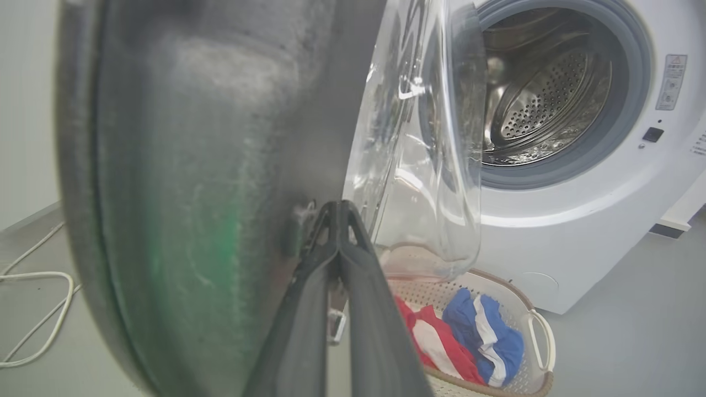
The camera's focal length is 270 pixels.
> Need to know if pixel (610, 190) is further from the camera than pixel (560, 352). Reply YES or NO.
NO.
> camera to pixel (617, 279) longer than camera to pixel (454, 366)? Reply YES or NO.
YES.
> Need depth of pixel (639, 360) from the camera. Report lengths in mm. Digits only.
597
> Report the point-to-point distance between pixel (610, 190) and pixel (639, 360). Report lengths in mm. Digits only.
479
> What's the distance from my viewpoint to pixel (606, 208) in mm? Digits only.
478
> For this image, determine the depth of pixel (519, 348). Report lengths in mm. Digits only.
466
